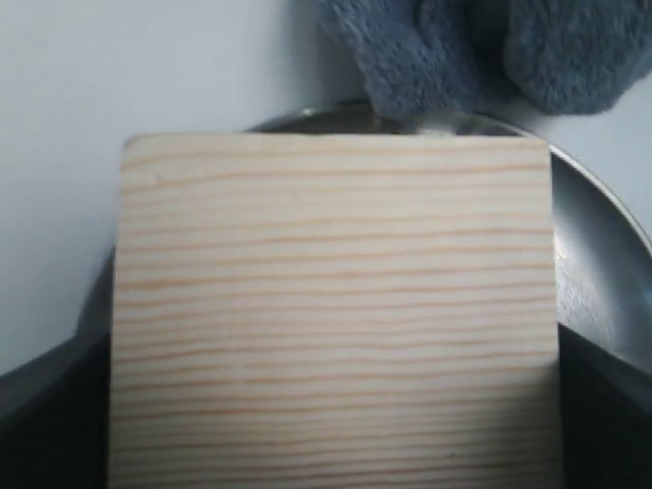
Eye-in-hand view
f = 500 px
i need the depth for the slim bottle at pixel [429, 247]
no slim bottle in this image

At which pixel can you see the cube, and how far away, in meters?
[336, 316], 0.080m

